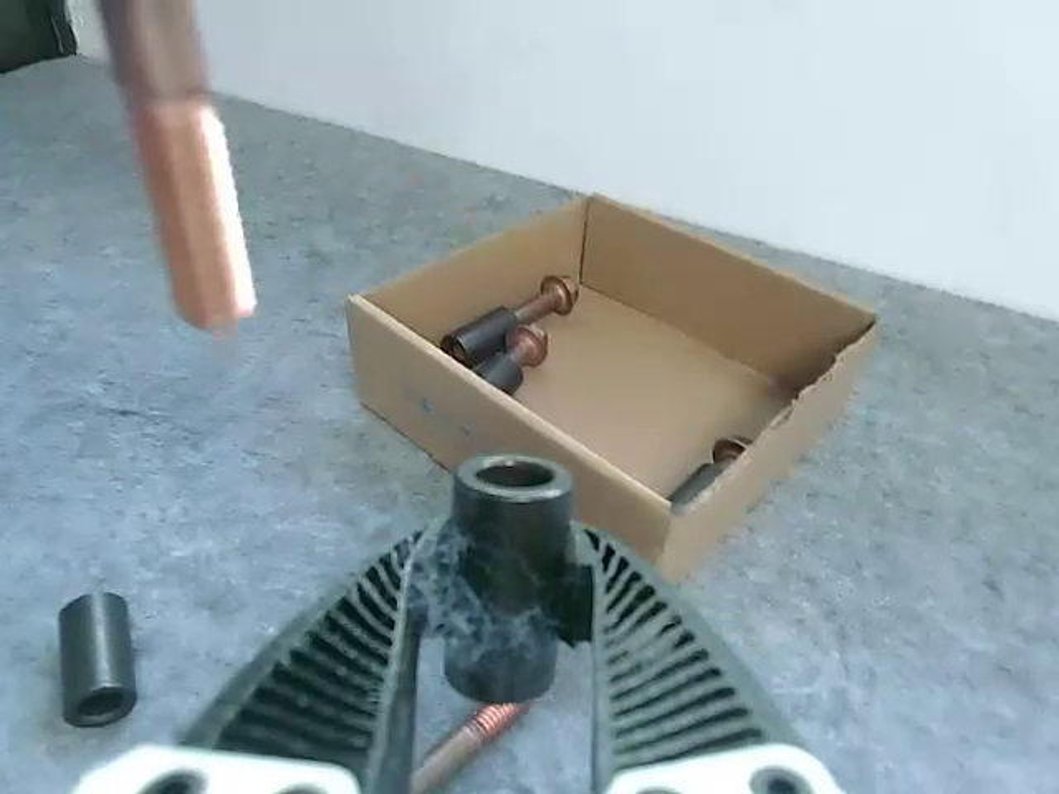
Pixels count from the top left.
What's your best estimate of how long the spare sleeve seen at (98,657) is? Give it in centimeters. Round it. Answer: It measures roughly 4 centimeters.
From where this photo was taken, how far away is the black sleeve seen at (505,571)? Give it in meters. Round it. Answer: The depth is 0.10 meters.
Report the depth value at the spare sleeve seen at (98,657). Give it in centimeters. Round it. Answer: Estimated at 20 centimeters.
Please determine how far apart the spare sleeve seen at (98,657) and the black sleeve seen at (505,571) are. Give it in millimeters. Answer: ~158 millimeters
